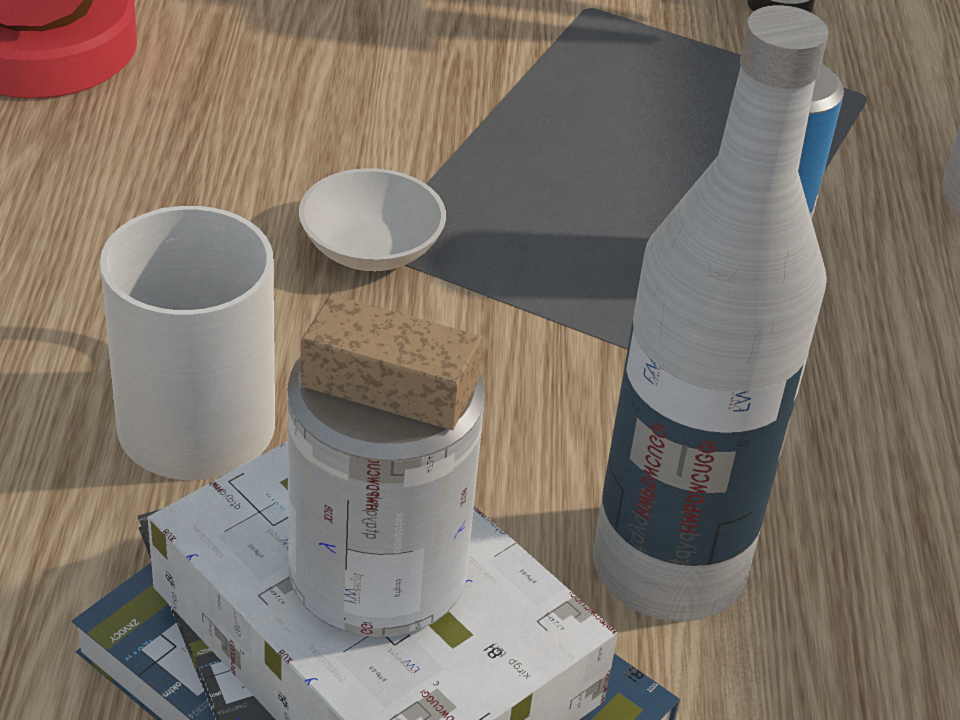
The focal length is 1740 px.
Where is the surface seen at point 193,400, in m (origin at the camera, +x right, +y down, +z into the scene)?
(-0.136, 0.019, 0.828)

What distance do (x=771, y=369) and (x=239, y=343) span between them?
0.25 metres

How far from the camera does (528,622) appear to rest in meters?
0.71

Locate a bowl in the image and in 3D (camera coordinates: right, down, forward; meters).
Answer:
[372, 218], at (-0.063, -0.083, 1.021)

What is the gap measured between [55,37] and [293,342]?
0.29 metres

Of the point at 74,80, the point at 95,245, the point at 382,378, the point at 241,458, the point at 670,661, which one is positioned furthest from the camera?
the point at 74,80

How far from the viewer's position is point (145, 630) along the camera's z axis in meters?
0.77

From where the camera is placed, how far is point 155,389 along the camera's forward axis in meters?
0.82

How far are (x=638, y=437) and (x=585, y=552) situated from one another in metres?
0.11

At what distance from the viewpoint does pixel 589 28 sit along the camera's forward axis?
119.9 centimetres

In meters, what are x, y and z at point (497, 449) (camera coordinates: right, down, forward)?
(0.009, 0.046, 0.896)

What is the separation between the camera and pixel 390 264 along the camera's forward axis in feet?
3.18

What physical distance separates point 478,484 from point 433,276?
163 mm

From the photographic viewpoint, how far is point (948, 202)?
3.548 ft

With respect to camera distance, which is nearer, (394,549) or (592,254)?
(394,549)

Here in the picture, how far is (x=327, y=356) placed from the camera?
630mm

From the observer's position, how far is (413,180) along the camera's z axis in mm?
1015

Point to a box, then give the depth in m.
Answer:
(337, 674), 0.686 m

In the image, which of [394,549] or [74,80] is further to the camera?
[74,80]
